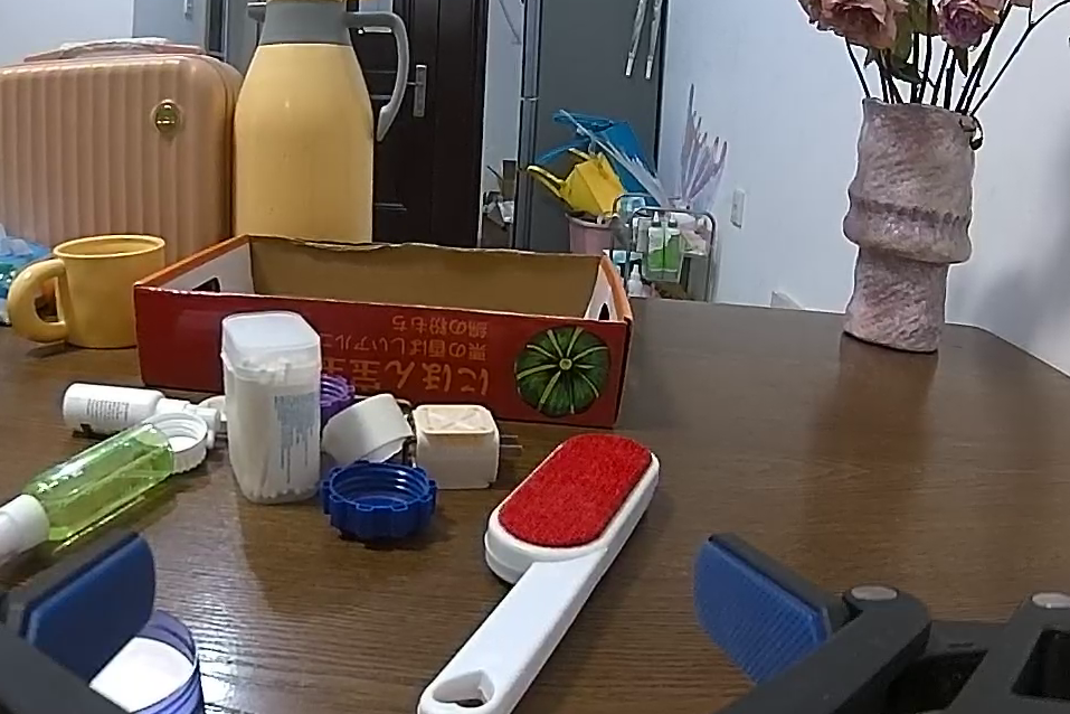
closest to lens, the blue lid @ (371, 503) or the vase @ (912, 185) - The blue lid
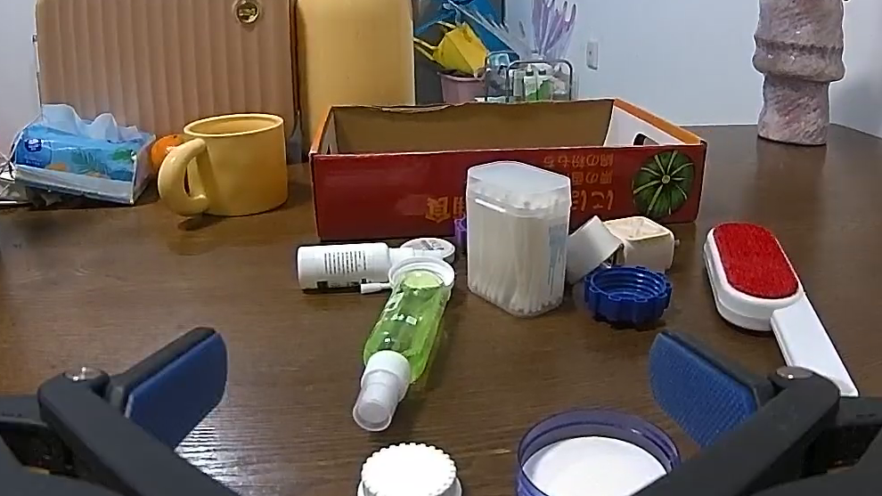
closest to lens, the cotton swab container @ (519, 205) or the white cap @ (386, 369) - The white cap
